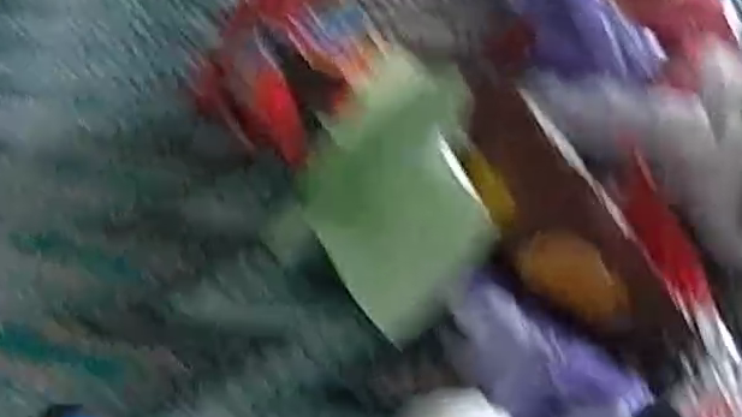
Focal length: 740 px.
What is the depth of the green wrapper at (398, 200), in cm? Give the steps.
True size ≈ 6.0 cm
Edges: (345, 287), (466, 91)
Size in the image = √((466 − 345)² + (287 − 91)²) = 230 px
Depth = focal length × true size ÷ size in the image = 740 × 6.0 ÷ 230 = 19.3 cm
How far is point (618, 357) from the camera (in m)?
0.171
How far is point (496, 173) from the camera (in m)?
0.193
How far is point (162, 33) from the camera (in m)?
0.321
